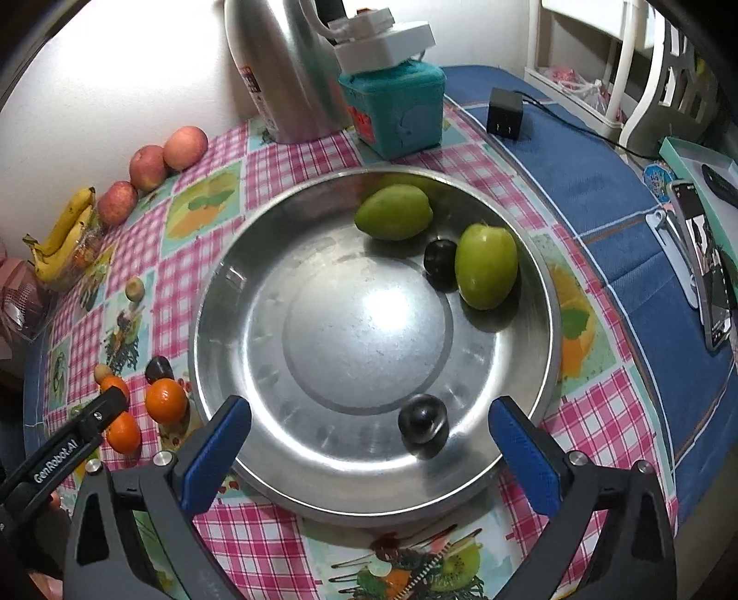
What's the depth of point (579, 304) in this frame? No need to be exact.

16 cm or so.

How far are point (407, 543) and point (588, 186) from each other? No need to be exact.

I'd say 34 cm.

Point (384, 116) from point (335, 442), distance? No need to be exact.

About 25 cm.

So how far is point (579, 304) from point (432, 535)? No need to be exact.

Best guess: 18 cm.

how far away is point (536, 120) from the camera in this shot
No need to be exact.

25 cm.

How far does point (588, 186) lie from the point of view of this shot? No need to be exact.

Looks like 20 cm.

